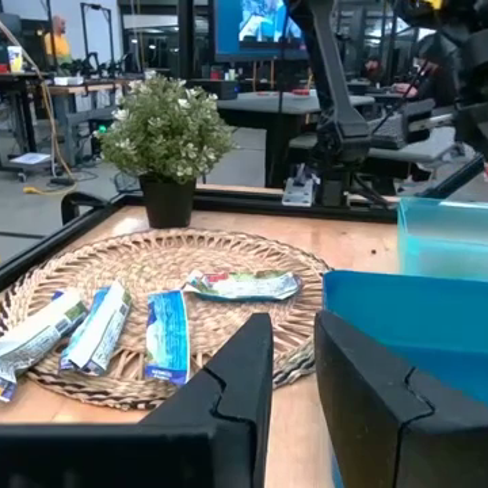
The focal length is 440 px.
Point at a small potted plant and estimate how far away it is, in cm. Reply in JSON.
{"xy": [166, 141], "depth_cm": 58.9}
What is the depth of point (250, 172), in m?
1.21
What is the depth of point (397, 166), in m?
1.04
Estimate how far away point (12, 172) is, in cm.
426.3
